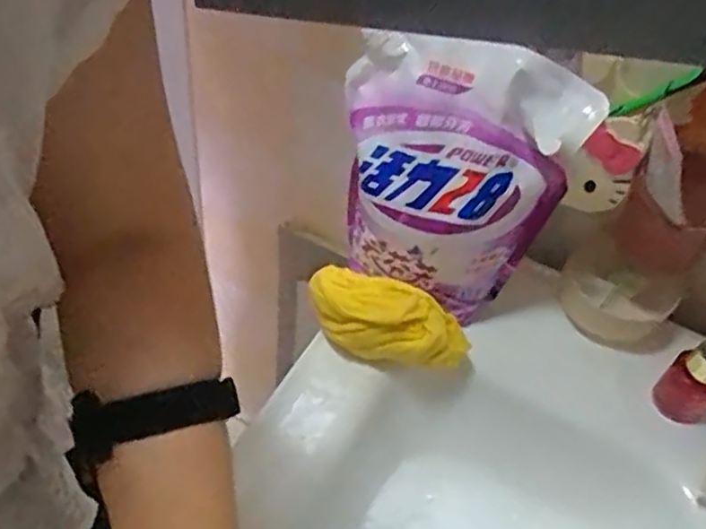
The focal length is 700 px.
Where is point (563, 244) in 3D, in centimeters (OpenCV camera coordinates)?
(22.3, -2.1, 74.3)

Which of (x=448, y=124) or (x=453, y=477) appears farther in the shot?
(x=453, y=477)

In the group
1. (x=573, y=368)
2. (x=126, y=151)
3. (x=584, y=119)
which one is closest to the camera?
(x=126, y=151)

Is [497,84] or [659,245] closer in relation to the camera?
[497,84]

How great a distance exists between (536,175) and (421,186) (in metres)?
0.096

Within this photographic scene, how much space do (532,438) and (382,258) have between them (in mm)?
220

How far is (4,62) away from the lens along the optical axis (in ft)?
0.742

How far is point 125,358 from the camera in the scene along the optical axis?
34.7 centimetres

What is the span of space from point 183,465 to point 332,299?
304mm

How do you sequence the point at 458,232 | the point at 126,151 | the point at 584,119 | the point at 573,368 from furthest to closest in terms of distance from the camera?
1. the point at 573,368
2. the point at 458,232
3. the point at 584,119
4. the point at 126,151

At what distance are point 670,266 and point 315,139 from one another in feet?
1.428

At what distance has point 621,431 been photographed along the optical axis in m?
0.644

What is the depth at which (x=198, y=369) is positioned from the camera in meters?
0.354

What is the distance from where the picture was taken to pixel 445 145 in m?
0.589

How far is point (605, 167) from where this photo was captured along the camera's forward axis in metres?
0.614

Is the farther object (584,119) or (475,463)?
(475,463)

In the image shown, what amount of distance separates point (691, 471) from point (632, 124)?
0.303 meters

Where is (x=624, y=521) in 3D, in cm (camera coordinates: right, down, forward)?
(23.7, 22.4, 61.3)

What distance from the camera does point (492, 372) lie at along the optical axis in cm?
67.9

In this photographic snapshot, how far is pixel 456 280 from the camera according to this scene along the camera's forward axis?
0.644m

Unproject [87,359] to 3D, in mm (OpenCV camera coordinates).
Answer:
(-136, 49, 356)

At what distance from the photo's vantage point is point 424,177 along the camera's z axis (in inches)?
23.68

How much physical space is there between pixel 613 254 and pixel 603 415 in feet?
0.521
